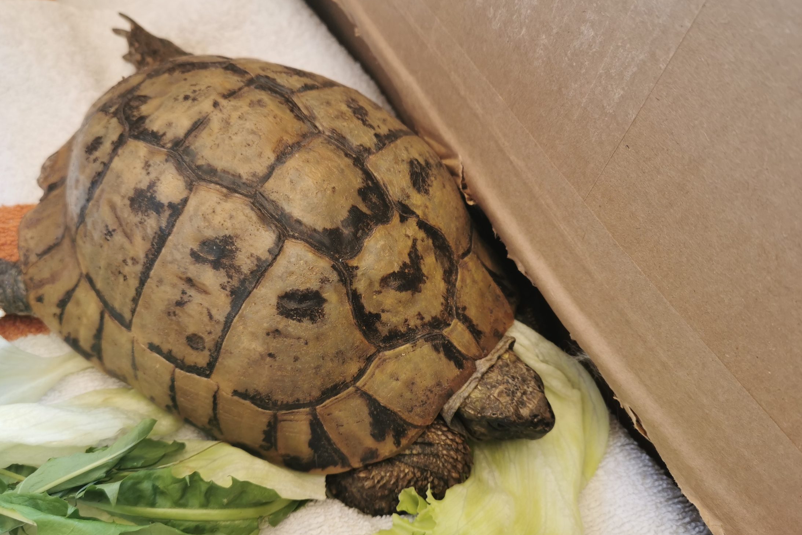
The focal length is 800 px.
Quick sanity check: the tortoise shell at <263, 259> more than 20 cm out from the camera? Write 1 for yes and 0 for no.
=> 1
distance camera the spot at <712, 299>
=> 23.1 cm, roughly.
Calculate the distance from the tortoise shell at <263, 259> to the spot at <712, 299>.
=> Straight line: 13.9 cm.
